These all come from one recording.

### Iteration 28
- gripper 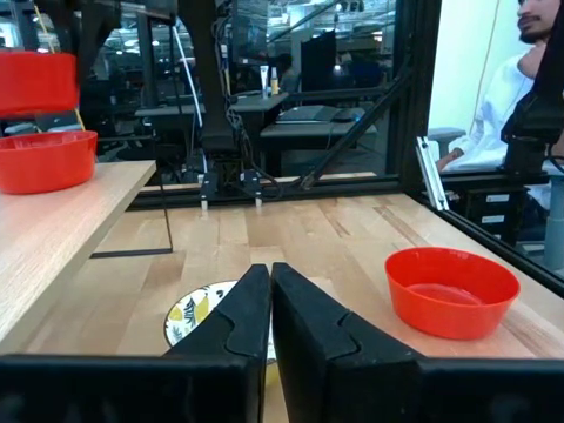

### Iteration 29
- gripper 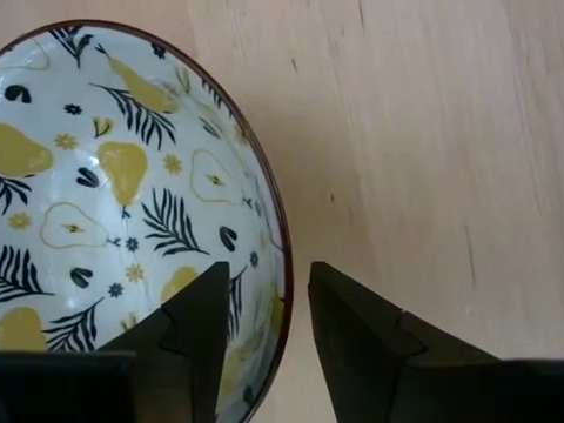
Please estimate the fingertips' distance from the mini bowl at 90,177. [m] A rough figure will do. 0.08 metres.
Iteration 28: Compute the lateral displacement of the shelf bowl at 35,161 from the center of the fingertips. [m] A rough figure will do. Left 0.20 metres.
